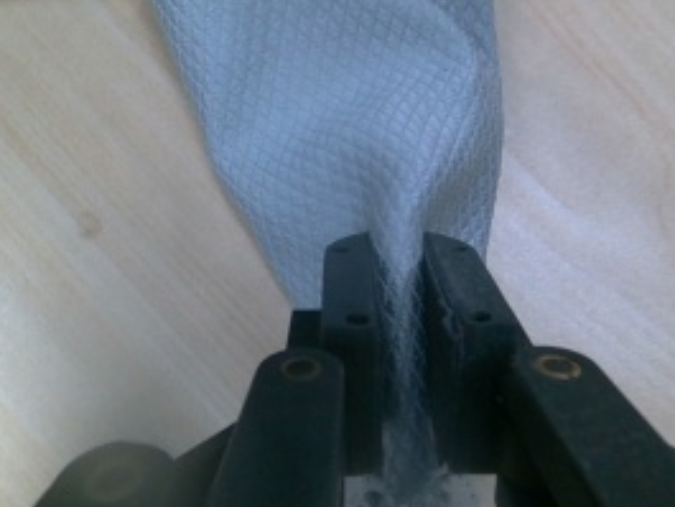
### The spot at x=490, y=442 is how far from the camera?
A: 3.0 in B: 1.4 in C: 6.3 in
A

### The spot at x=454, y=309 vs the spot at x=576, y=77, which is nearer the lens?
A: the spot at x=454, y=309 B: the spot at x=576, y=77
A

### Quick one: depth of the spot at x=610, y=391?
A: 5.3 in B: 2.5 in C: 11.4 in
B

